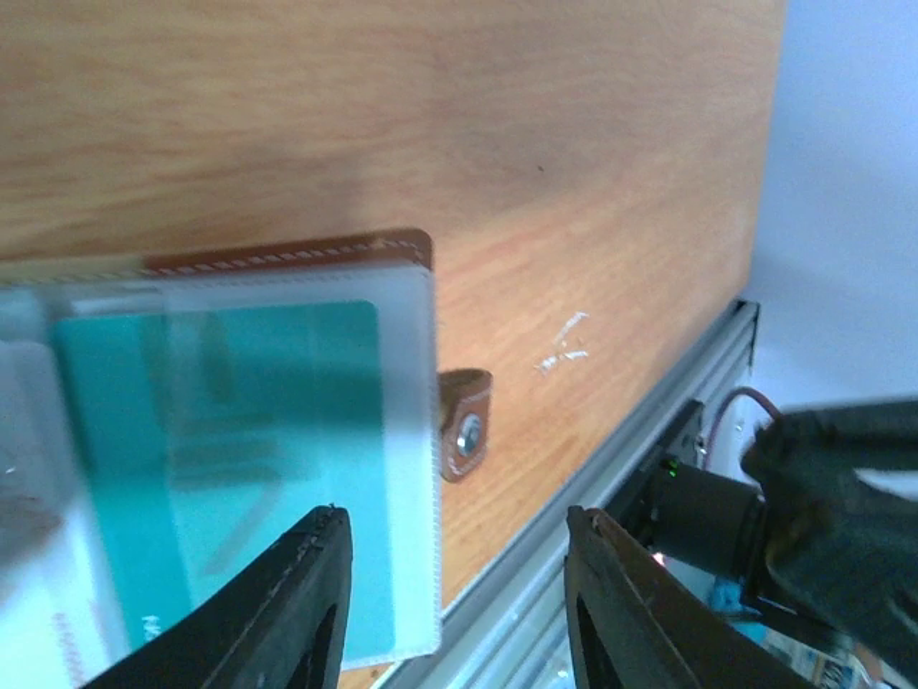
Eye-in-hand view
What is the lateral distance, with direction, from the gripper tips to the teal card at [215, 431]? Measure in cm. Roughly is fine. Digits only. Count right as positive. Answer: -4
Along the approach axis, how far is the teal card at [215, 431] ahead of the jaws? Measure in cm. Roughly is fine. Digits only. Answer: 1
